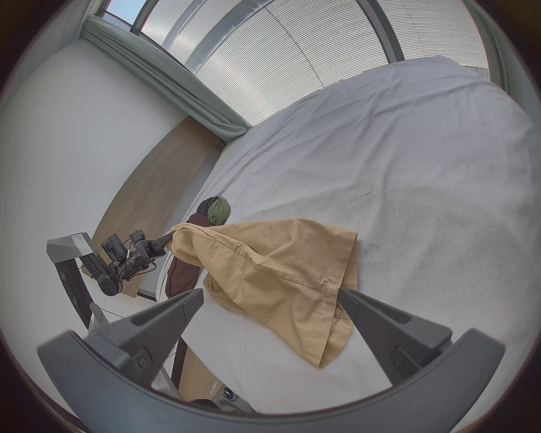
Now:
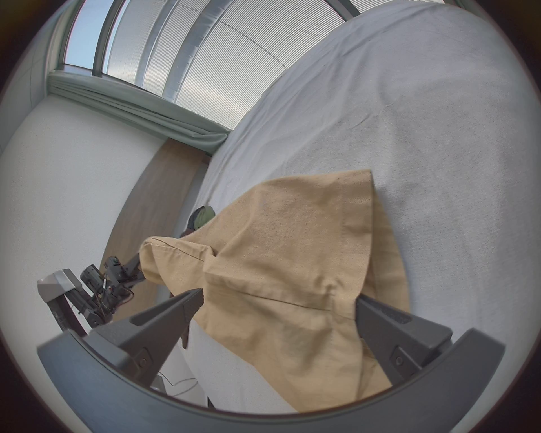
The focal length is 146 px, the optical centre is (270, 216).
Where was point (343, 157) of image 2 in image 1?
[346, 214]
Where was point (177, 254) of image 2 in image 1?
[216, 244]
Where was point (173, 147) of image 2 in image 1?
[192, 126]
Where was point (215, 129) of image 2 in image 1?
[236, 121]
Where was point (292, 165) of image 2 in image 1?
[312, 202]
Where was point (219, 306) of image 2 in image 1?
[254, 285]
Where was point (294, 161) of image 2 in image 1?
[314, 200]
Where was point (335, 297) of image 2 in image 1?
[327, 286]
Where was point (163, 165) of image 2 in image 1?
[178, 141]
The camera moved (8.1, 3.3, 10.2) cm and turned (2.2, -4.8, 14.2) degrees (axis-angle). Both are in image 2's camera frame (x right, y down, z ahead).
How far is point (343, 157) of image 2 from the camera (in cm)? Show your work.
Same point in image 1: (346, 214)
Lens distortion: too large to triangulate
Depth by eye ~ 14.6 cm
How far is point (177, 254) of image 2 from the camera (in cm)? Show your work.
Same point in image 1: (216, 244)
Lens distortion: too large to triangulate
Depth by eye ~ 21.1 cm
